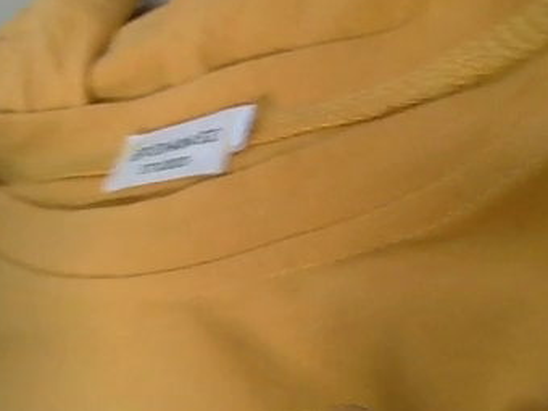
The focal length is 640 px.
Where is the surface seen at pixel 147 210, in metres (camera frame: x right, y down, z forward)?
(-0.029, 0.001, 0.147)

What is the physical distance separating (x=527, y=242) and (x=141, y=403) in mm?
94

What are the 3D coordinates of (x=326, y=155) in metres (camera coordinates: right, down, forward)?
(0.010, -0.010, 0.123)

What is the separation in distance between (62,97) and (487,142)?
0.126 m

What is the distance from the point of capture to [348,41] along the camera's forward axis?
12.9cm

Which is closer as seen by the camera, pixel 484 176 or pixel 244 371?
pixel 484 176

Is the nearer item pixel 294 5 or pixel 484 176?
pixel 484 176

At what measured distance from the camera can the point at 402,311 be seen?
0.112 meters

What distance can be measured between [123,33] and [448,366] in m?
0.131

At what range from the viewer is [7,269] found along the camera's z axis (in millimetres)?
184

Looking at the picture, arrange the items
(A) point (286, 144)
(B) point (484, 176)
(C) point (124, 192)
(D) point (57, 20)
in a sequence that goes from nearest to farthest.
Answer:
(B) point (484, 176) → (A) point (286, 144) → (C) point (124, 192) → (D) point (57, 20)

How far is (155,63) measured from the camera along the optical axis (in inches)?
6.44

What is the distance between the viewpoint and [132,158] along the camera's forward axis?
0.158 metres

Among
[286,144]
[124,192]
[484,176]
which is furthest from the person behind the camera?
[124,192]

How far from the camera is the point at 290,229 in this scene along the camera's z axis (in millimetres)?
125

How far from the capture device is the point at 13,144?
0.193m

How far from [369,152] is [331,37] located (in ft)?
0.095

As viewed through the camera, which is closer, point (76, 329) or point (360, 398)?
point (360, 398)

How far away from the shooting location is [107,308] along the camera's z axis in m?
0.155

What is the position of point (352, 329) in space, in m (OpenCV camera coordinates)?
(0.015, 0.023, 0.117)

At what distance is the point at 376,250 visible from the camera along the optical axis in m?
0.117

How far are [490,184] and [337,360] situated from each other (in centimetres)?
4.3
